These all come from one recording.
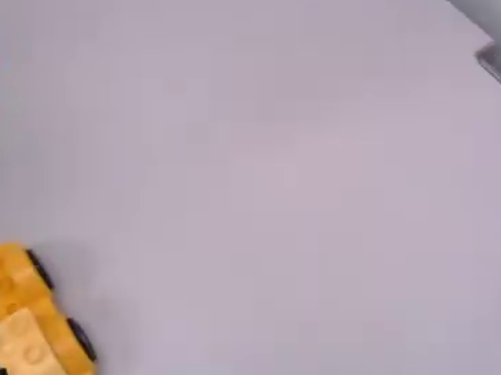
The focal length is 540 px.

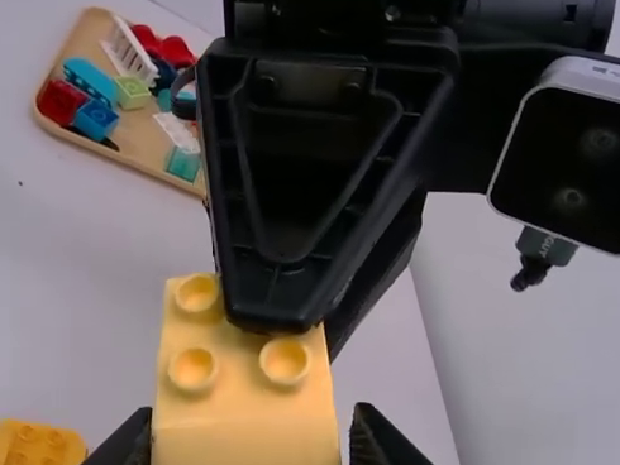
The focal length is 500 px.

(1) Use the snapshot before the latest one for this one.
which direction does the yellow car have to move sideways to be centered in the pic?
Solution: right
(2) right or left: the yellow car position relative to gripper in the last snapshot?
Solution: left
